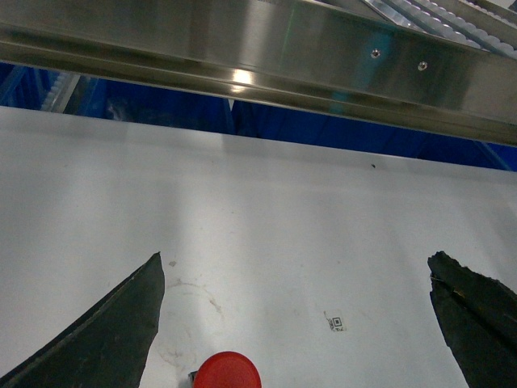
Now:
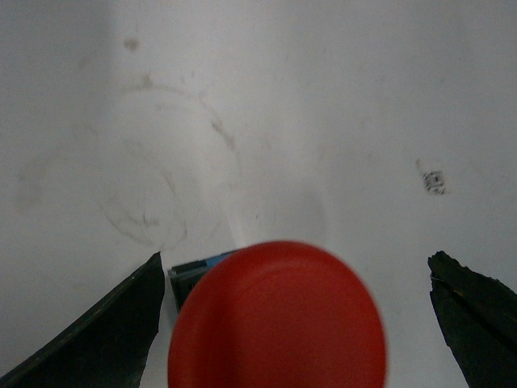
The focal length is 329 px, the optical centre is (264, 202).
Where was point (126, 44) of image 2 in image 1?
[170, 264]
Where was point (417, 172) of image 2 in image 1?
[324, 318]
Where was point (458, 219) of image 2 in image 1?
[353, 345]
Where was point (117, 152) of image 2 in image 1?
[164, 318]
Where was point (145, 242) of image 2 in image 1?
[175, 364]
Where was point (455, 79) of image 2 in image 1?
[347, 260]
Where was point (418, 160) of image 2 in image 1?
[325, 311]
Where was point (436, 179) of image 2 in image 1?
[337, 321]
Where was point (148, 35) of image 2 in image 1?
[180, 259]
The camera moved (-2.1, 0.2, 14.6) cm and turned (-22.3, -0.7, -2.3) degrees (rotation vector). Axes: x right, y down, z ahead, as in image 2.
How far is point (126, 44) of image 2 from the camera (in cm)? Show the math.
In image 1: (170, 264)
Lens distortion: small
Corrected for the turn = (170, 264) rotated by (22.3, 0.7, 2.3) degrees = (174, 131)
Shift in y = 131 - 44 = 87 px
Pixels from centre = 131 - 202 = -71 px
Depth = (focal length × move down - pixels from centre × move ahead) / shift = (329 × 0.2 - (-71) × 14.6) / 87 = (65.8 - (-1036.6)) / 87 = 1102.4 / 87 = 12.7 cm
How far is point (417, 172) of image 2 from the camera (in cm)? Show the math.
In image 1: (324, 318)
Lens distortion: small
Corrected for the turn = (324, 318) rotated by (22.3, 0.7, 2.3) degrees = (323, 188)
Shift in x = 323 - 417 = -94 px
Pixels from centre = 323 - 264 = 59 px
Depth = (focal length × move right - pixels from centre × move ahead) / shift = (329 × (-2.1) - 59 × 14.6) / (-94) = (-690.9 - 861.4) / (-94) = -1552.3 / (-94) = 16.5 cm
